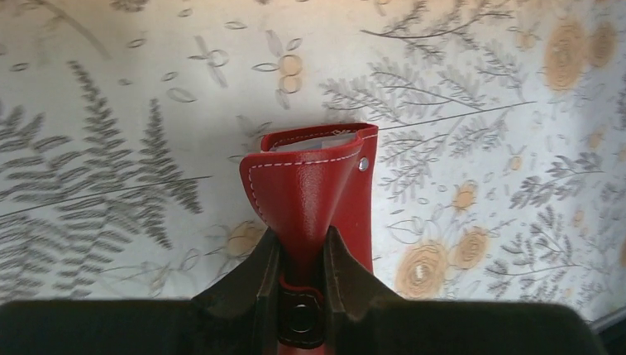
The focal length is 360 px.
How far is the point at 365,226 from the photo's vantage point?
6.91 inches

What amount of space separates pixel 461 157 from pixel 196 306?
0.202 meters

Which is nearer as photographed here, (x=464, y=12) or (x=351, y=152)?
(x=351, y=152)

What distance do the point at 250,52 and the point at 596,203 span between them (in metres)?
0.303

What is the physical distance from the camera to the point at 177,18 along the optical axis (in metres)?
0.134

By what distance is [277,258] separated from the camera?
0.348 ft

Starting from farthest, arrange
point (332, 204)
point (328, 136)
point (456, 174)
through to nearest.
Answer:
point (456, 174) → point (328, 136) → point (332, 204)

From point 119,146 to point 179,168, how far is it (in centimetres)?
2.3

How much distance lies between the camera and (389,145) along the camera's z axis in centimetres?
18.7

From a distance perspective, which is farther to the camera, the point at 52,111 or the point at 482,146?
the point at 482,146

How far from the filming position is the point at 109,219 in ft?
0.447

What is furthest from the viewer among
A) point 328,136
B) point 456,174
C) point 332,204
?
point 456,174

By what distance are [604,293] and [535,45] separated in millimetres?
253

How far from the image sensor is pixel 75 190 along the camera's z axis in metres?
0.130

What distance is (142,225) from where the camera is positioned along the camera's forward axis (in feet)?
0.465

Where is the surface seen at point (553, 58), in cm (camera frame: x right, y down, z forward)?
(15.6, -7.7, 23.1)

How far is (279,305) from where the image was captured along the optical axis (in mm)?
111

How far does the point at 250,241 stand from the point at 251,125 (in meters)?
0.053

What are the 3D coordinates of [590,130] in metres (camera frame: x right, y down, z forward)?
(0.207, -0.035, 0.265)

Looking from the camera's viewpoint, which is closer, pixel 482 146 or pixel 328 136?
pixel 328 136

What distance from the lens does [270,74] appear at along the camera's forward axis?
0.153 m

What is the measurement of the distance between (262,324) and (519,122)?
0.725 ft

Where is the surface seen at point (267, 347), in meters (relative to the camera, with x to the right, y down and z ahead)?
(-0.011, 0.041, 0.085)
